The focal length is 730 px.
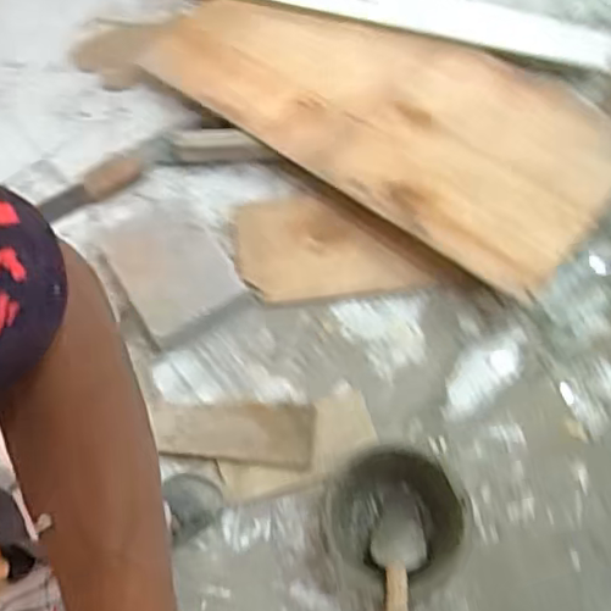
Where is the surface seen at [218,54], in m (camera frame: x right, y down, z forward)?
(-0.181, -0.527, 1.557)

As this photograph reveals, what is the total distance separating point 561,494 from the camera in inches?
48.57

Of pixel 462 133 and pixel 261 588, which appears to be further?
pixel 462 133

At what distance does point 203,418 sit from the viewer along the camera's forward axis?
1.271m

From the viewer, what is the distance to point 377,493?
49.03 inches

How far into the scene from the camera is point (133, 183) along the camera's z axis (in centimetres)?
147.1

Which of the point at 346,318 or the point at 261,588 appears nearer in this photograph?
the point at 261,588

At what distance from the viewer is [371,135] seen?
145.7cm

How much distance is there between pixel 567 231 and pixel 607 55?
45.7cm

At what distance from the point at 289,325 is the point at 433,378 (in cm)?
28.5

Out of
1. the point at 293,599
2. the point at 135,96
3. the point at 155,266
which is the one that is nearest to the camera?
the point at 293,599

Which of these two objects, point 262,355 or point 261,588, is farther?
point 262,355

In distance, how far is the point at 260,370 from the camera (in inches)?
53.38

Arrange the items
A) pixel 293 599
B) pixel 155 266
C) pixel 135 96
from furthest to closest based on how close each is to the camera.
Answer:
1. pixel 135 96
2. pixel 155 266
3. pixel 293 599

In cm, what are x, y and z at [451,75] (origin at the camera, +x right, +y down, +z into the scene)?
(29.9, -47.0, 150.5)

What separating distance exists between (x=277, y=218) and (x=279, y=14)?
0.487 meters

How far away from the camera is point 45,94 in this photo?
1.579 meters

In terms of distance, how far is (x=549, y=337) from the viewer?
4.421 ft

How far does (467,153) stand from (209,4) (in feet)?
2.192

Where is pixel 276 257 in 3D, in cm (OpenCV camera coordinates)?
(-5.7, -9.2, 142.3)

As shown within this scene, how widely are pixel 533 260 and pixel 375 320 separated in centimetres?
31.5

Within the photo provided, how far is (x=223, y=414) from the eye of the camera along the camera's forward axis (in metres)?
1.275

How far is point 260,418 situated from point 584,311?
0.632 metres
